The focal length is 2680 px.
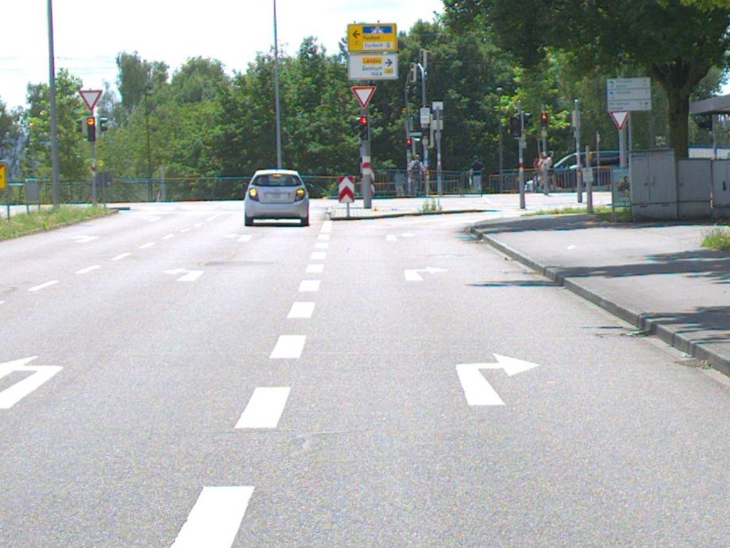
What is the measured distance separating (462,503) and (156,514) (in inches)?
56.9

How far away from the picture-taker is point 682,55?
63.4m

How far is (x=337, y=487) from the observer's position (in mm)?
13435

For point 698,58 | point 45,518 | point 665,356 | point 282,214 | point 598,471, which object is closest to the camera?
point 45,518

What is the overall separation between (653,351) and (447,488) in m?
9.99

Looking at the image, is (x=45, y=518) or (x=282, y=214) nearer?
(x=45, y=518)

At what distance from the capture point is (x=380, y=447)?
15327 millimetres

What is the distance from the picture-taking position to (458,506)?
12.7 meters

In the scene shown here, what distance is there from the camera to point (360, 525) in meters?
11.9

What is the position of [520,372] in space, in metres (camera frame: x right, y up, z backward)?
(1.21, -0.76, -20.86)

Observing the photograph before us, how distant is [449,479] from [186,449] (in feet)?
7.14

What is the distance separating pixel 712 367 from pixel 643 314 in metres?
7.23

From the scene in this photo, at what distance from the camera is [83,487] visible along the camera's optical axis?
13530 mm

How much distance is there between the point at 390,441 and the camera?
1563 centimetres

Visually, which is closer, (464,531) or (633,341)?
(464,531)

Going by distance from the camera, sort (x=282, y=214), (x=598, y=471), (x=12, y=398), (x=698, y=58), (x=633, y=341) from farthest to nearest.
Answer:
1. (x=282, y=214)
2. (x=698, y=58)
3. (x=633, y=341)
4. (x=12, y=398)
5. (x=598, y=471)

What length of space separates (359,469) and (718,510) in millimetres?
2512

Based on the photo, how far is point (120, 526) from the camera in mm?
12003

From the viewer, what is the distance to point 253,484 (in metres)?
13.5

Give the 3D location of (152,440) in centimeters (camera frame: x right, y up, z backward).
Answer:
(-124, -97, -1584)

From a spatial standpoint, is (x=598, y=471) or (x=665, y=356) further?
(x=665, y=356)

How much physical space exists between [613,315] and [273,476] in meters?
14.7

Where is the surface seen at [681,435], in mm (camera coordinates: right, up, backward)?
(1872, -949, -15804)
